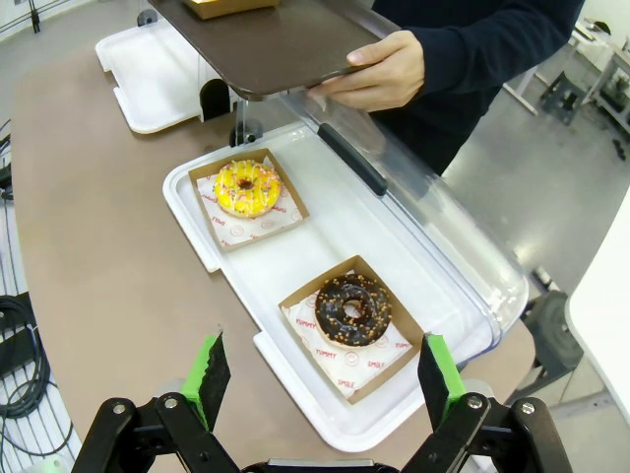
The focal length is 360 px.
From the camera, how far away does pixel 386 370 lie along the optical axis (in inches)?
15.84

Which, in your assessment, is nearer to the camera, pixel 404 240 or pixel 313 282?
pixel 313 282

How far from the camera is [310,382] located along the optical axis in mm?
391

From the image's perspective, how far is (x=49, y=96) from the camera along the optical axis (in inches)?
23.61

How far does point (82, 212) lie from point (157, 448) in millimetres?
503

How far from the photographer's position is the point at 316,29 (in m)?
0.406

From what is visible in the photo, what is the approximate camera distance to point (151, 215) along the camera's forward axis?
0.485 metres

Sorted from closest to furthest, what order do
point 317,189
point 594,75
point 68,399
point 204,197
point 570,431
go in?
1. point 68,399
2. point 204,197
3. point 317,189
4. point 570,431
5. point 594,75

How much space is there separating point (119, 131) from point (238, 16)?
0.312 meters

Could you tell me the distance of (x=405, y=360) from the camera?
0.407 metres

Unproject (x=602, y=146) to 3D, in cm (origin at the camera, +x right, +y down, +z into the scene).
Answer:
(293.6, -99.5, 270.2)

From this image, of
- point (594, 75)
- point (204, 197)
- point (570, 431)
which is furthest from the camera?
point (594, 75)

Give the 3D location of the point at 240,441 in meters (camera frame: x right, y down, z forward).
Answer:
(-0.084, 0.222, 0.353)

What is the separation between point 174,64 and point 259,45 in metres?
0.433

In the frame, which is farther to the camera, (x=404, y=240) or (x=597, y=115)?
(x=597, y=115)

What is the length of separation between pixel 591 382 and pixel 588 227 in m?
1.157

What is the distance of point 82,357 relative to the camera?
36.6 centimetres

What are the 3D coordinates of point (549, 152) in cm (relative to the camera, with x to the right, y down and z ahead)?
(186.4, -72.8, 235.3)

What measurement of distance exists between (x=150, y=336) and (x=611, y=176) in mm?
3671

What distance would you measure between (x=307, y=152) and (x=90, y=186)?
14.42 inches

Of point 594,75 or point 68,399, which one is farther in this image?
point 594,75

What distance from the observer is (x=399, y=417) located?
365mm

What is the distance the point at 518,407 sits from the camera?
0.085 m
